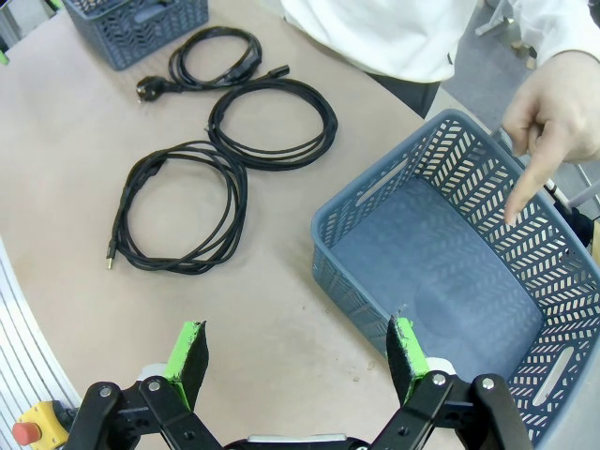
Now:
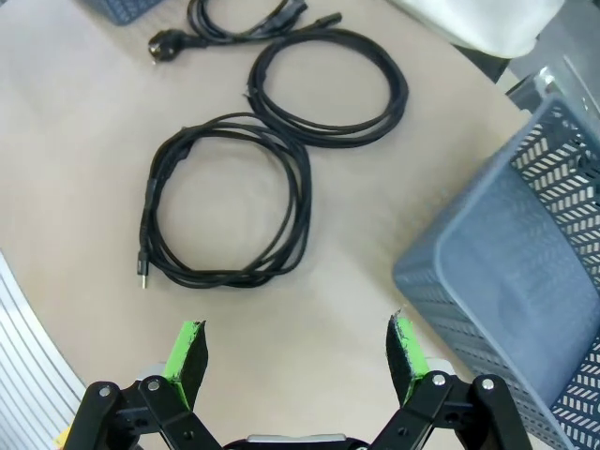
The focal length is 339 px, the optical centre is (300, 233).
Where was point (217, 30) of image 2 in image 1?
[190, 78]
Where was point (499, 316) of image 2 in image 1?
[418, 313]
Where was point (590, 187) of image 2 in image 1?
[499, 191]
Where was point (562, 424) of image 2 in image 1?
hidden
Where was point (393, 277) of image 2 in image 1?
[312, 272]
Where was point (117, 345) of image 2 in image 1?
[83, 318]
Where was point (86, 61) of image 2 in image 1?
[88, 96]
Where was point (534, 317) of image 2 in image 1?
[458, 317]
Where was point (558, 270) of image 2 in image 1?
[483, 276]
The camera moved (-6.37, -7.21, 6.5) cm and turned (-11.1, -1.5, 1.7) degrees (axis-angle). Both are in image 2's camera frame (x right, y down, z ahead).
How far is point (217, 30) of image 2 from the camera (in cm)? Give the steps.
Match in image 1: (190, 78)
Lens distortion: too large to triangulate
Depth by eye ≈ 33.9 cm
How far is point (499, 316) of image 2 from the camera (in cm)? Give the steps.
Match in image 1: (418, 313)
Lens distortion: too large to triangulate
Depth by eye ≈ 31.1 cm
